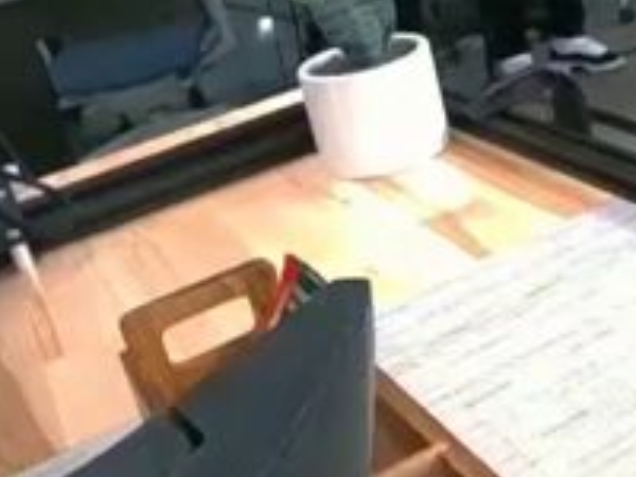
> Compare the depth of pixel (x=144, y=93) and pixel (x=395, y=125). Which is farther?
Pixel (x=144, y=93)
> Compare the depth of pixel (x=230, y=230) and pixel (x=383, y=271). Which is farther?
Pixel (x=230, y=230)
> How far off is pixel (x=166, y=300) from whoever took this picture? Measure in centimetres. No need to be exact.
45 centimeters
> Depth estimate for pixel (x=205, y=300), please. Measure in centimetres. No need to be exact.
45 centimeters
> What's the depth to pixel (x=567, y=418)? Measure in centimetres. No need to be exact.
41 centimeters
